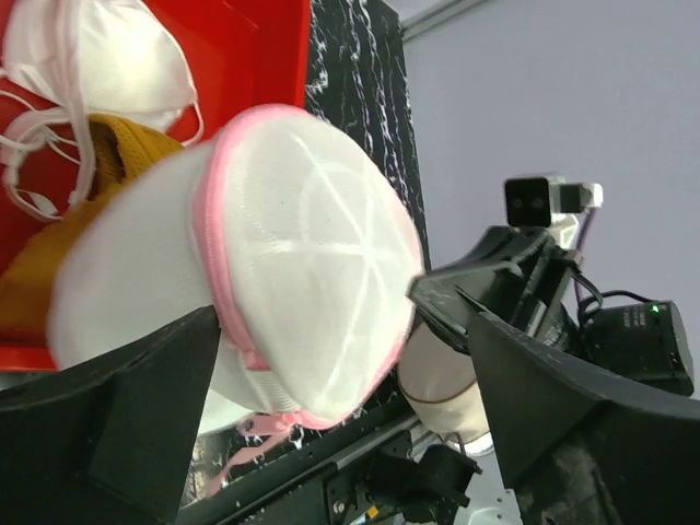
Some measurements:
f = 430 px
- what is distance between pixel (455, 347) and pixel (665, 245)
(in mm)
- roughly 530 millimeters
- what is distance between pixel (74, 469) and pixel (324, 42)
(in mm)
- roughly 682 millimeters
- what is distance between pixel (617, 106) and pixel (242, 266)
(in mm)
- roughly 727 millimeters
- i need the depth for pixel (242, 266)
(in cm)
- I'd say 15.7 centimeters.
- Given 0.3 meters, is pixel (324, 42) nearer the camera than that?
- no
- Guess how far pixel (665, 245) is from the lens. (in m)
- Its depth is about 0.634 meters.
